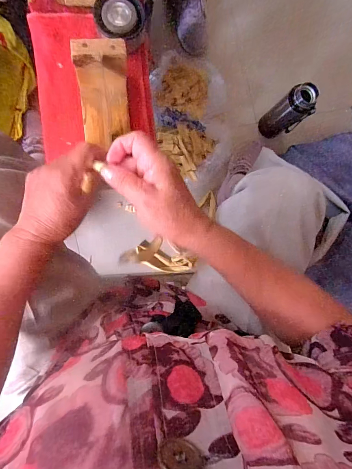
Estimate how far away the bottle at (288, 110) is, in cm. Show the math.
Endpoints: (262, 136), (316, 86)
Real size: about 20.3 cm
Size in the image = sqrt((316 - 262)^2 + (136 - 86)^2) = 74 px
Focal length: about 290 px
Distance = focal length * real size / size in the image = 290 * 20.3 / 74 = 79.6 cm
